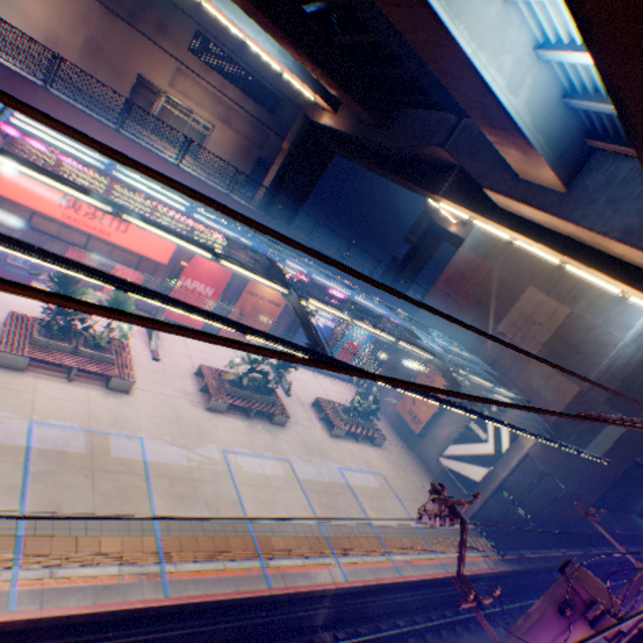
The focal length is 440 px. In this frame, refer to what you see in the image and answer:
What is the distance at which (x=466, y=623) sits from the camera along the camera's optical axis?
1660 centimetres

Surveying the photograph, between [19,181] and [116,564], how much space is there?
14797 mm

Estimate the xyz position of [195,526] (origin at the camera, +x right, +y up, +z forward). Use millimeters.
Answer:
(-3593, -5961, 12447)

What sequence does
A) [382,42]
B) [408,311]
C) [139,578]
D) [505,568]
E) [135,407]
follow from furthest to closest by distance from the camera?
[408,311] → [505,568] → [382,42] → [135,407] → [139,578]

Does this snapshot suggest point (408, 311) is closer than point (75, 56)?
Yes

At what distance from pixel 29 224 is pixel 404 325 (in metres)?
15.7

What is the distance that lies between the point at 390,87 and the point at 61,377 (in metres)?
18.5

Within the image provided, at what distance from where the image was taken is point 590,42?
6.90m

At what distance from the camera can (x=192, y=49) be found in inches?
1443

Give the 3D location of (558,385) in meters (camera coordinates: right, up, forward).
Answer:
(12.10, -3.32, 21.06)

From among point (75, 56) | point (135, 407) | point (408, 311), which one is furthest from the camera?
point (75, 56)

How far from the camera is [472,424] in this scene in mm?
23001

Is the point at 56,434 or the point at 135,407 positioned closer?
the point at 56,434

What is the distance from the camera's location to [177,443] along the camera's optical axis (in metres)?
15.2

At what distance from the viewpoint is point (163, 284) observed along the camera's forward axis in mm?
22177

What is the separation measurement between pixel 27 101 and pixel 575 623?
858 inches

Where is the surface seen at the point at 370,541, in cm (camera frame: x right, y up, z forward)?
(192, -854, 1607)

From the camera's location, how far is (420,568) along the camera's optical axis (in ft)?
53.3

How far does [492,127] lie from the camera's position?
12562 millimetres

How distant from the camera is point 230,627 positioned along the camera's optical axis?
11320mm

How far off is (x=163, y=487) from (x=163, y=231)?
7.56 meters

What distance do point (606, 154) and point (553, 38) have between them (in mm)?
4280

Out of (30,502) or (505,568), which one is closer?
(30,502)
